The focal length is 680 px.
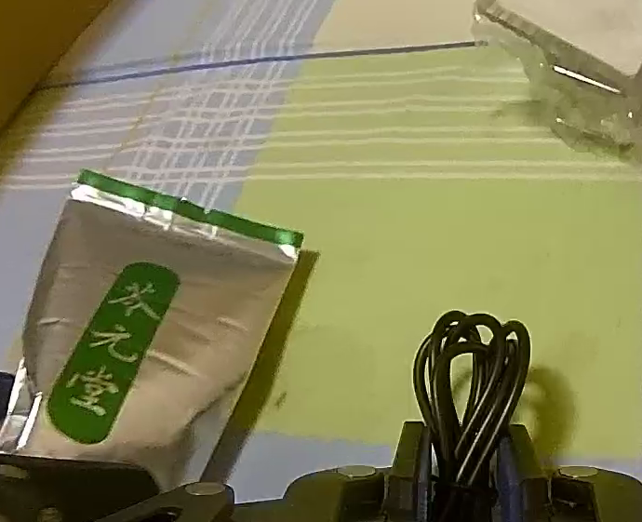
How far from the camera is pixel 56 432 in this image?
0.172 meters

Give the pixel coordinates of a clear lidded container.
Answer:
(587,42)

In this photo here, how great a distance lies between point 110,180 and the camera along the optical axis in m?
0.223

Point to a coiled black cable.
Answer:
[471, 377]

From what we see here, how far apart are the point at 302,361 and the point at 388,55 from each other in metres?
0.146

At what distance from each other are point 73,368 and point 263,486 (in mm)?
62

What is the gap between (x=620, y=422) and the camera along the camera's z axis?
16.7cm

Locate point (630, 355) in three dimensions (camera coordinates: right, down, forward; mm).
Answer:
(85, 26, 178)

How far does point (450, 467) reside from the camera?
0.127 meters

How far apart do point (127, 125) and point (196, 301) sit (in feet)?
0.488

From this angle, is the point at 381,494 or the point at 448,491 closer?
the point at 381,494

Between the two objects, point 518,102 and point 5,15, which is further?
point 5,15

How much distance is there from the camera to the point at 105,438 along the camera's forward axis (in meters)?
0.176

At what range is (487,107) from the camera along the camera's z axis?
252 millimetres

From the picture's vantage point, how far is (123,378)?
18.5cm

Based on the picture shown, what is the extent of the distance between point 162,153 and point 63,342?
12.8 cm

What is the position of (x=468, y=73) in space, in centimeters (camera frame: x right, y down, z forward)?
(5.7, -7.6, 26.8)

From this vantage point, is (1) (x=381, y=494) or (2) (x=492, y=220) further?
(2) (x=492, y=220)

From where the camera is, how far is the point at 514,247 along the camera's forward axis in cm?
21.2
